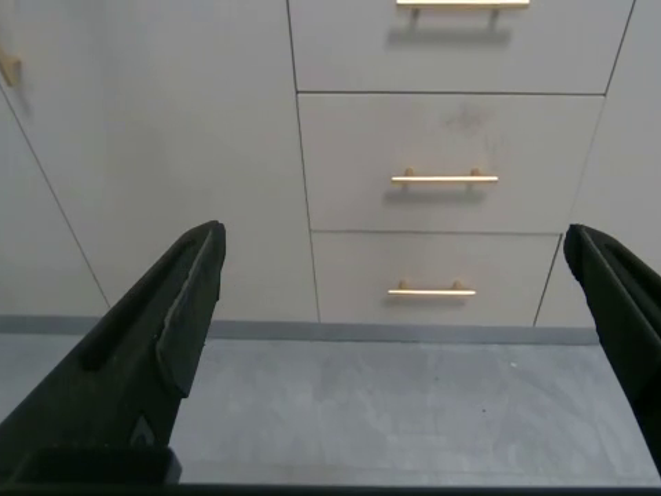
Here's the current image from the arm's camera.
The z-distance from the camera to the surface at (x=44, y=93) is 62 cm.
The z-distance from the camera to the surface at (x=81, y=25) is 56 cm.
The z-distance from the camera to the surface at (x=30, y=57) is 59 cm.
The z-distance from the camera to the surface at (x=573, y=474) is 68 cm.
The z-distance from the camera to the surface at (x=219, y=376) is 88 cm.
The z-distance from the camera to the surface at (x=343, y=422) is 79 cm.
